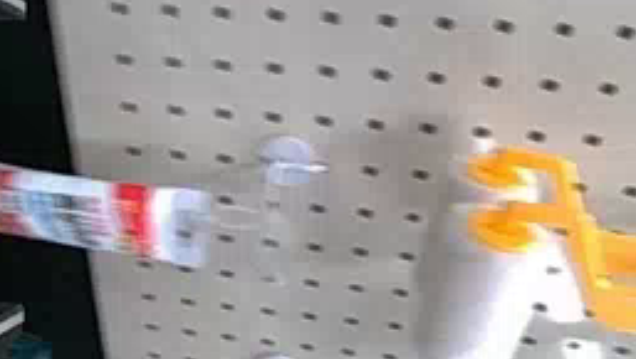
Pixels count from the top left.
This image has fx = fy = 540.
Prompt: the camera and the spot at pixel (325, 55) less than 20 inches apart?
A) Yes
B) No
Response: A

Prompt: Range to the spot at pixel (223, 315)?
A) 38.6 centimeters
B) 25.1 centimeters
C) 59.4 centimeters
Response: A

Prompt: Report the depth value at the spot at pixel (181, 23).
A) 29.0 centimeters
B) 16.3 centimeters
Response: A

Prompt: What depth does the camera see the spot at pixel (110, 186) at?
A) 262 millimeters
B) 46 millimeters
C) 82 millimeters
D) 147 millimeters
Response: A

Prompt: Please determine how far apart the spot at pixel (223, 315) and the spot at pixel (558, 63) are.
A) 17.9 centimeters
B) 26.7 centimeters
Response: B

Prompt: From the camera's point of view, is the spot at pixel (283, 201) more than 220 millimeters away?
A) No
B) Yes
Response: B

